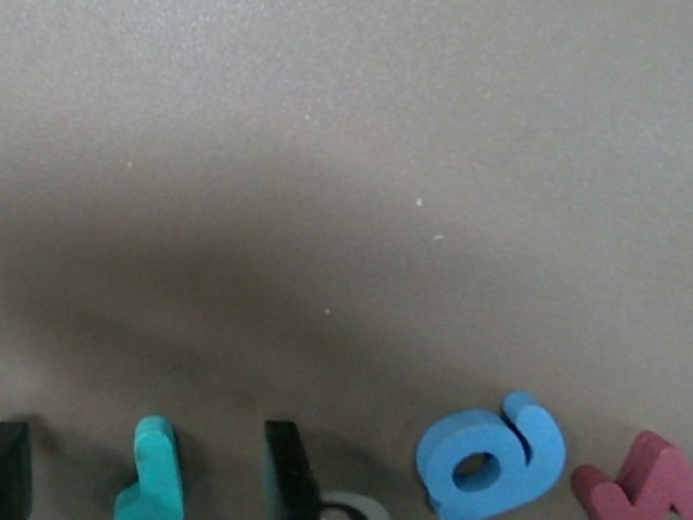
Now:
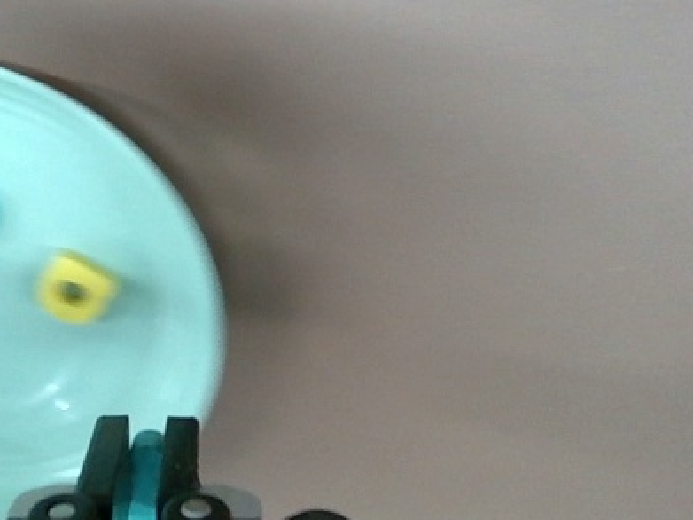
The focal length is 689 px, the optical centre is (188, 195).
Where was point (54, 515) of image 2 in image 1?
on the gripper
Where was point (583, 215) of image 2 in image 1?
out of view
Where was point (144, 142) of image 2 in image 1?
out of view
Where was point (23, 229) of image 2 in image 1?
out of view
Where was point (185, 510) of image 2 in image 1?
on the gripper
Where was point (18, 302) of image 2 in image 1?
out of view
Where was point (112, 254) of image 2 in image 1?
out of view
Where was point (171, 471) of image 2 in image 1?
on the gripper
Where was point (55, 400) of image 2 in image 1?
out of view
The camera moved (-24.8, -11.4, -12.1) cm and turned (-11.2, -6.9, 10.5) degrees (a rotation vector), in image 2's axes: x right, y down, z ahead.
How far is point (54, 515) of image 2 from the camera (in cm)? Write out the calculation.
Match in image 1: it moves with the camera, so can't triangulate
Estimated depth ≈ 11.6 cm
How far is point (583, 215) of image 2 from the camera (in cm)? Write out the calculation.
Match in image 1: out of view, so can't triangulate
Estimated depth ≈ 24.6 cm
